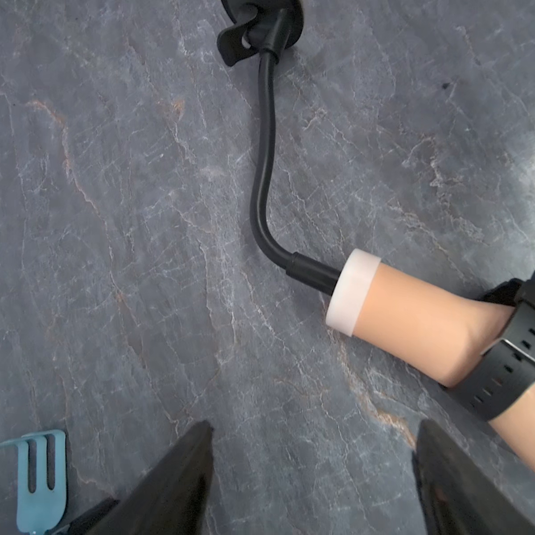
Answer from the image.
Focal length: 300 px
From the viewpoint of someone looking back toward the camera, is the black gooseneck stalk seen at (x=269, y=21) left of the all-black watch seen at (x=510, y=368)?
Answer: no
If the camera moved only as far as the all-black watch seen at (x=510, y=368) is away, would it still fall short of the black gooseneck stalk seen at (x=269, y=21)?
Answer: yes
If I tell a helper to swap the black gooseneck stalk seen at (x=269, y=21) with the all-black watch seen at (x=510, y=368), in which direction would they carry the all-black watch seen at (x=510, y=368) across the image, right or left?
Answer: left
Suppose a depth-based mist overlay is applied to the picture. Which of the black gooseneck stalk seen at (x=269, y=21) or the all-black watch seen at (x=510, y=368) would be hidden less by the mist?
Answer: the all-black watch
